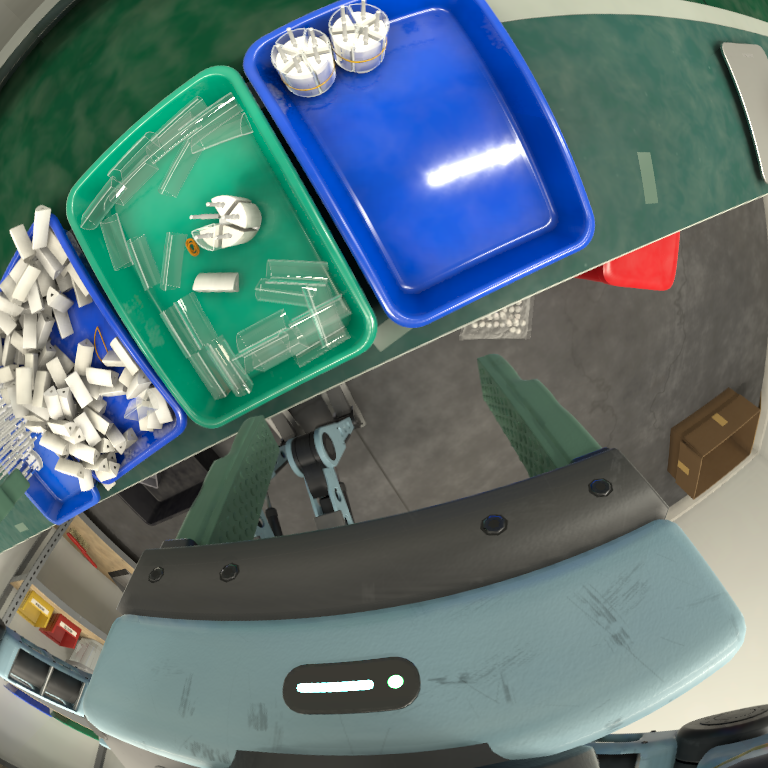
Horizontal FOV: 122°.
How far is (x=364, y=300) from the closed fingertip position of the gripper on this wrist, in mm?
158

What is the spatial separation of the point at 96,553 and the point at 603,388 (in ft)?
9.074

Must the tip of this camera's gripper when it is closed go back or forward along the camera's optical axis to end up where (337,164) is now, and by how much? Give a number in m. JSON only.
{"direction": "forward", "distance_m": 0.119}

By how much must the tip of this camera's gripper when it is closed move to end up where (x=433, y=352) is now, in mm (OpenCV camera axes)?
(167, -113, 1013)

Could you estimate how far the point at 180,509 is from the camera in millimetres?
1263

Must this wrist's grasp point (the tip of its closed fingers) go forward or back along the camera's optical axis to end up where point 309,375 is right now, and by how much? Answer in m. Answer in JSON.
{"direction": "forward", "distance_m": 0.163}

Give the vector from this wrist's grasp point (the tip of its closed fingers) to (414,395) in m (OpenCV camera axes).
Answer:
(0.110, 0.030, 1.079)

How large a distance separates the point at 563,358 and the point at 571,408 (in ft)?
0.767

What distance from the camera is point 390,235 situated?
0.302 metres

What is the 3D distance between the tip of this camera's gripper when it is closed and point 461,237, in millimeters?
224

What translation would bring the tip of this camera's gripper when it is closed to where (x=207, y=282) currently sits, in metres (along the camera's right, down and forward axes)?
(-0.157, -0.103, 0.142)

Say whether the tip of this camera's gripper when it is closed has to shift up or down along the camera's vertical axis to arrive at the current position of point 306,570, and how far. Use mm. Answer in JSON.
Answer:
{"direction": "down", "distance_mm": 23}

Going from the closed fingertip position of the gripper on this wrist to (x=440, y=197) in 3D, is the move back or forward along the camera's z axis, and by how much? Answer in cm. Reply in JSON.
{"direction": "forward", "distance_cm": 13.6}

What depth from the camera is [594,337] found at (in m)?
1.171

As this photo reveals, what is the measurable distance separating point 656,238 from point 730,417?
1.712m

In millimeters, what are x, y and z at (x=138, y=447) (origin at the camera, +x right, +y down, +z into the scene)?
(-296, 76, 359)

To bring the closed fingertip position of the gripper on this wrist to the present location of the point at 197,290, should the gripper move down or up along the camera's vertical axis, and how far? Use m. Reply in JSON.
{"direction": "up", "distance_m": 0.097}

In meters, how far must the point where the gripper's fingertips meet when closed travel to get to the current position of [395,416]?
1.117

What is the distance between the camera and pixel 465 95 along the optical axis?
0.245 meters

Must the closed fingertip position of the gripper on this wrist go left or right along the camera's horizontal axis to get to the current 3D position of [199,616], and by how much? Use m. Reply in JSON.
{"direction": "left", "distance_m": 0.029}
